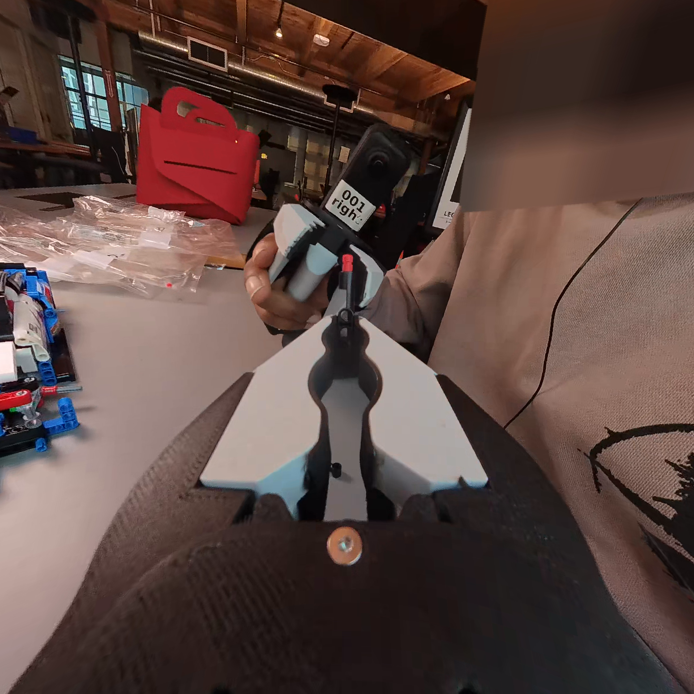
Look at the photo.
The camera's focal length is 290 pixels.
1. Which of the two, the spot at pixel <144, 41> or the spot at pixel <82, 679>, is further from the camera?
The spot at pixel <144, 41>.
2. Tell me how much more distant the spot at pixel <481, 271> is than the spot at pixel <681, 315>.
147 millimetres.
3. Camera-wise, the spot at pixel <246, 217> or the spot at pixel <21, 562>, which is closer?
The spot at pixel <21, 562>.
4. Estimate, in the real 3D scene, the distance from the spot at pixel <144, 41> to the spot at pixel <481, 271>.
7812 millimetres.
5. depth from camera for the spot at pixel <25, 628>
125 millimetres.
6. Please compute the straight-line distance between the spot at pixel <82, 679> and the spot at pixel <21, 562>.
178 millimetres.
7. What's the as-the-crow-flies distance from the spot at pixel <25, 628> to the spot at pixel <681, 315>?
352 millimetres.
